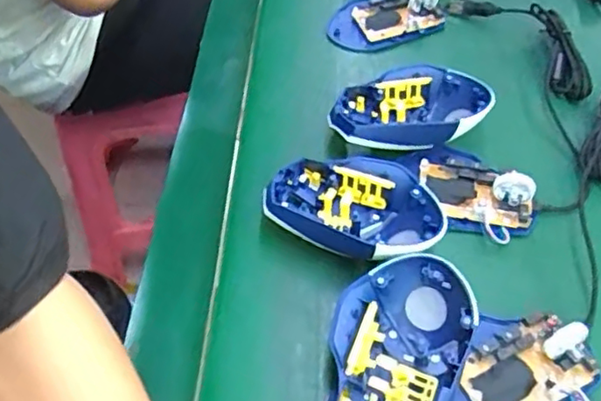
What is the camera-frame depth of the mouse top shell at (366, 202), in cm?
42.3
